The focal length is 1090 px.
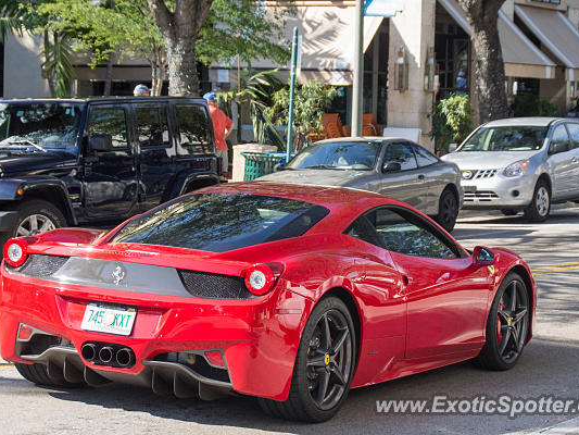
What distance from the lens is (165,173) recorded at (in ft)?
44.6

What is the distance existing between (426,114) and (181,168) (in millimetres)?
18473

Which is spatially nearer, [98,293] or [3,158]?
[98,293]

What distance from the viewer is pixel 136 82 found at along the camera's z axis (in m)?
32.6

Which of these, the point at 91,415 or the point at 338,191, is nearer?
the point at 91,415

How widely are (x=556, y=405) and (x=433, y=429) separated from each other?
105 cm

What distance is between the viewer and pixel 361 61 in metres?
20.2

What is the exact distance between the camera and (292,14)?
100 ft

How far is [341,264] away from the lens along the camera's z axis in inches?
241

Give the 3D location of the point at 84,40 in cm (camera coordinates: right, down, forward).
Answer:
(-533, -458, 2822)

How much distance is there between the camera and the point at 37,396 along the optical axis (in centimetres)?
647

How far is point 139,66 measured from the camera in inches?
1244

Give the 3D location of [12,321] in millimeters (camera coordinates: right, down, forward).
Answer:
(-1586, 594, 6226)

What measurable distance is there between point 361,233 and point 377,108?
27508mm

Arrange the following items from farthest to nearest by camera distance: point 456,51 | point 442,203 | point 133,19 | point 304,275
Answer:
point 456,51 > point 133,19 > point 442,203 > point 304,275

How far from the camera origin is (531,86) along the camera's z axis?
40.9 meters

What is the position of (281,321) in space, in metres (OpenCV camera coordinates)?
(-0.04, 0.54, 5.62)

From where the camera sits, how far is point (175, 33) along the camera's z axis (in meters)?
19.5

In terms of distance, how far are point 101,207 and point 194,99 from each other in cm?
243

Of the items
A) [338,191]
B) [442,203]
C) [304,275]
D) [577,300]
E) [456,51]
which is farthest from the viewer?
[456,51]

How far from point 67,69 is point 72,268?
76.2 feet

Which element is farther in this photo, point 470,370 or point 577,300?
point 577,300

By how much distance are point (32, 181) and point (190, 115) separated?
3.05 metres
